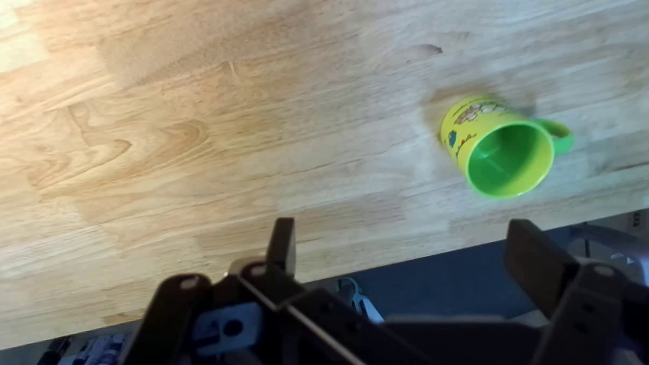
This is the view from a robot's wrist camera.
(1) What's the distance from my viewpoint to the spot at 534,47?
Solution: Roughly 42 cm.
(2) Looking at this photo, what's the depth of the spot at 30,351?
Solution: Roughly 151 cm.
(3) Please tell me the depth of the spot at 548,227 as seen from the camera.
Solution: Roughly 54 cm.
